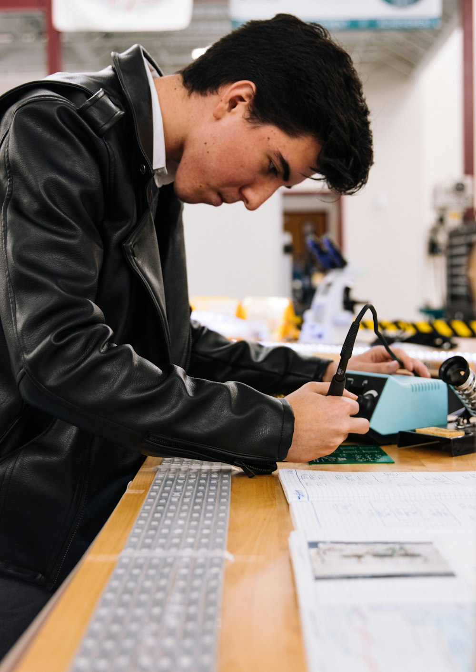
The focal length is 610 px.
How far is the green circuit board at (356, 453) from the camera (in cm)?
112.4
